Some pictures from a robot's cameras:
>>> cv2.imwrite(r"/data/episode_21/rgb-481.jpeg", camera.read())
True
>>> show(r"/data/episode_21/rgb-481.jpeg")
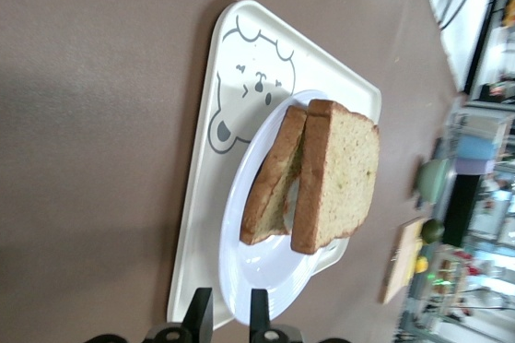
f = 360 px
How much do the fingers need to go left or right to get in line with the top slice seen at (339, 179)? 0.080 meters to the right
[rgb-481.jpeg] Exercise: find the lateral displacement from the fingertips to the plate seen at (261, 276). 0.017 meters to the right
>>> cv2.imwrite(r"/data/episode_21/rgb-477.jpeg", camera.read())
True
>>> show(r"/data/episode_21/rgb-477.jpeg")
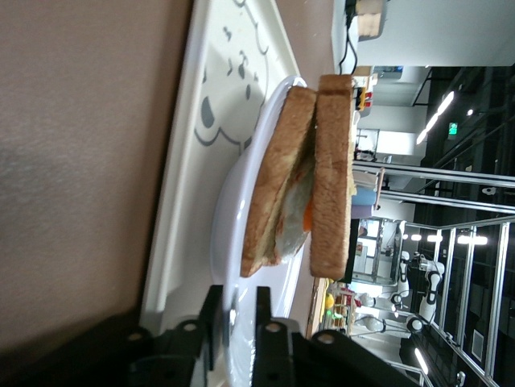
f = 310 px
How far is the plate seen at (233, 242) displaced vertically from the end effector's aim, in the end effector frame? 0.042 meters up
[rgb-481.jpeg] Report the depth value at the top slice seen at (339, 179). around 0.292 meters
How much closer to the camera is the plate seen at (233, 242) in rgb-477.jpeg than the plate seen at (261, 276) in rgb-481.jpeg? 0.196 meters
